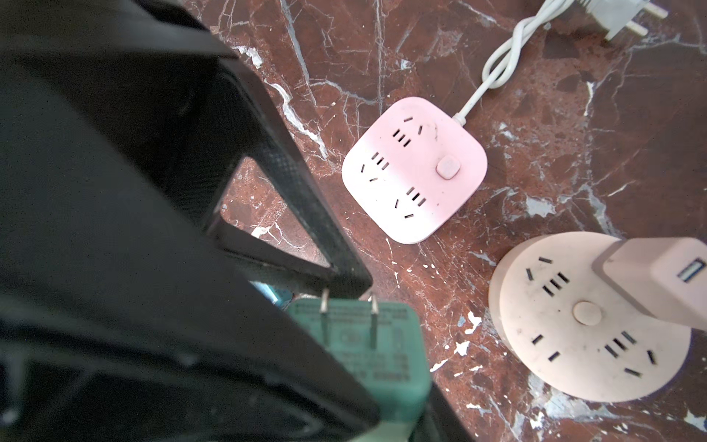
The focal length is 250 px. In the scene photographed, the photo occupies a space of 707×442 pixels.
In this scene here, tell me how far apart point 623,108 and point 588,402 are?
209 mm

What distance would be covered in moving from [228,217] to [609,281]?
13.01 inches

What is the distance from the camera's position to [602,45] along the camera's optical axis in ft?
0.663

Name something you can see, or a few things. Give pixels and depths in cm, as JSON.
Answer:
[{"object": "white wall plug", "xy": [612, 18], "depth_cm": 18.9}, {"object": "green plug", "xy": [402, 363], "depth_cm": 6.3}]

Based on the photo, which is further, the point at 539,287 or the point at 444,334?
the point at 444,334

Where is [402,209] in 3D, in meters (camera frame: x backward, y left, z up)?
(-0.203, -0.047, 0.010)

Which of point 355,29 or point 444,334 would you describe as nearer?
point 444,334

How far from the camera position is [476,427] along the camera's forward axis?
79 mm

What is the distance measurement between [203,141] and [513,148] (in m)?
0.235

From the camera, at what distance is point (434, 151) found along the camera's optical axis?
201mm

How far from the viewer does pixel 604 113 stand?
7.74 inches

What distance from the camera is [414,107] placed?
0.210 metres

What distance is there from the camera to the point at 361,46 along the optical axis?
0.266m

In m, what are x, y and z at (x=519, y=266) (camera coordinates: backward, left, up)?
(-0.177, -0.125, -0.029)

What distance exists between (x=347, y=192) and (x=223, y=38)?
265 millimetres

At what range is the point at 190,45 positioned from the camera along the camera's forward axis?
59mm

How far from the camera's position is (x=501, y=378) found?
0.642 feet
